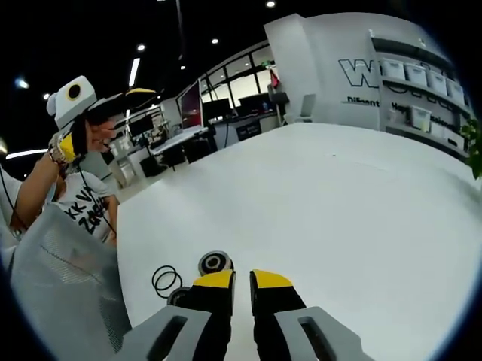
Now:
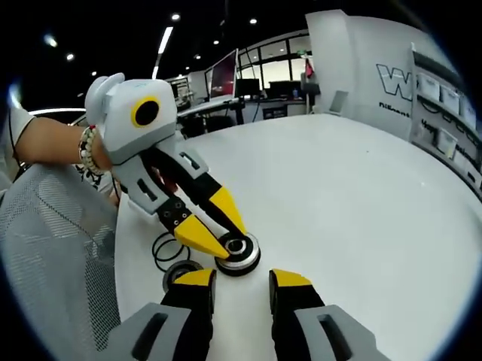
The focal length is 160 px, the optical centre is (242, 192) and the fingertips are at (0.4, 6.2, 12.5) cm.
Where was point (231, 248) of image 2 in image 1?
[210, 264]
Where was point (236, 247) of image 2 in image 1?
[214, 263]
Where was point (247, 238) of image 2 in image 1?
[221, 255]
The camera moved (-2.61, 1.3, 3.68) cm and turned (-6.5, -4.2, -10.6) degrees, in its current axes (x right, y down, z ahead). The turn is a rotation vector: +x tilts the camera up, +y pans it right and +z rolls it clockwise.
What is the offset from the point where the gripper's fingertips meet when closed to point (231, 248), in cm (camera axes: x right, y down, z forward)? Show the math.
In image 1: (210, 264)
Lens distortion: too large to triangulate
Estimated depth ≈ 13.5 cm
Right of the camera ≈ -1.0 cm
Down from the camera ≈ 5.0 cm
From the fingertips = (right, down, depth) - fingertips = (-1.0, 5.0, 13.5) - (0.4, 6.2, 12.5) = (-1.4, -1.2, 1.0) cm
Between the fingers? maybe
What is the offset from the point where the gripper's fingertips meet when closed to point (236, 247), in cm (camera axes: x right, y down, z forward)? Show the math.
In image 1: (214, 263)
Lens distortion: too large to triangulate
Estimated depth ≈ 13.6 cm
Right of the camera ≈ -0.5 cm
Down from the camera ≈ 4.9 cm
From the fingertips = (right, down, depth) - fingertips = (-0.5, 4.9, 13.6) - (0.4, 6.2, 12.5) = (-0.9, -1.3, 1.1) cm
Between the fingers? maybe
